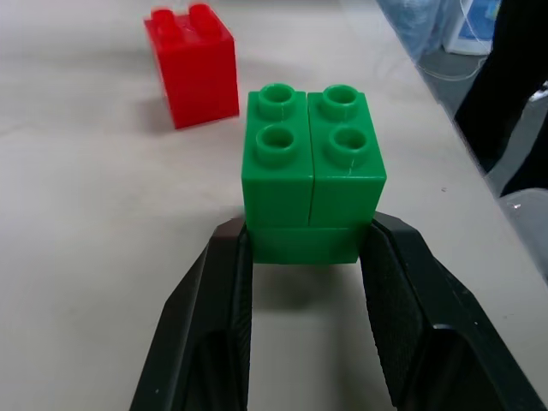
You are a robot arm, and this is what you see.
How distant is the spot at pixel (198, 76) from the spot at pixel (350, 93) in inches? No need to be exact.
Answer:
3 in
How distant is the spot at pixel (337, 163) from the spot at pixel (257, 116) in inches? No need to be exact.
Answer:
1 in
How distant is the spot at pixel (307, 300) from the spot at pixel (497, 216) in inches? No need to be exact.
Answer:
3 in
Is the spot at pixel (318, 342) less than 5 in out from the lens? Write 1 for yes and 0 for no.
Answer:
1
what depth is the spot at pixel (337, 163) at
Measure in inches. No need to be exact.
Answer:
3 in
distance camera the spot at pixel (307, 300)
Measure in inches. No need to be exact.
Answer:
4 in
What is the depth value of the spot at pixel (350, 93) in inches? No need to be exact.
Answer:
4 in
